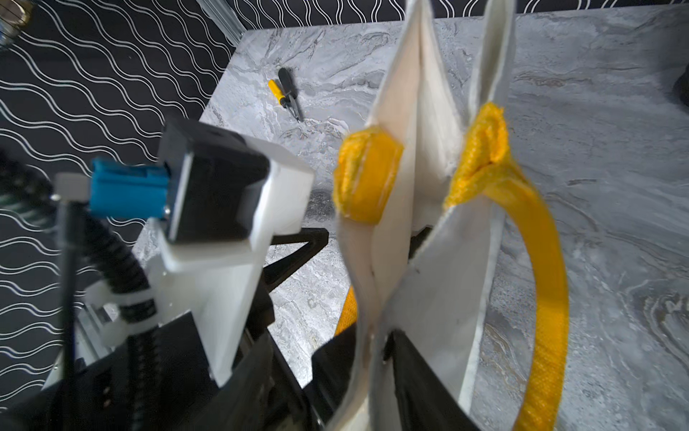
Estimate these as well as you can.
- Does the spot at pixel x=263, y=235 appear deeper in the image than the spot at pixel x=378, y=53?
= Nope.
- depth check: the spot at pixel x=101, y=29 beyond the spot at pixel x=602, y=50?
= Yep.
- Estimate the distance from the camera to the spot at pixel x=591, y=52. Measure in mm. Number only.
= 288
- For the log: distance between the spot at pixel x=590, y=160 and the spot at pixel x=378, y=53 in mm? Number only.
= 326
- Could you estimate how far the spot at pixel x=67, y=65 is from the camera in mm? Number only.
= 459
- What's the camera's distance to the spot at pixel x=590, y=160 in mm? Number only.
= 257
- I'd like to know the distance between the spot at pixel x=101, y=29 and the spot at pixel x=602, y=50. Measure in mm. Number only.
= 834
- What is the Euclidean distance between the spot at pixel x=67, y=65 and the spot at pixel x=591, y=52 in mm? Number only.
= 841
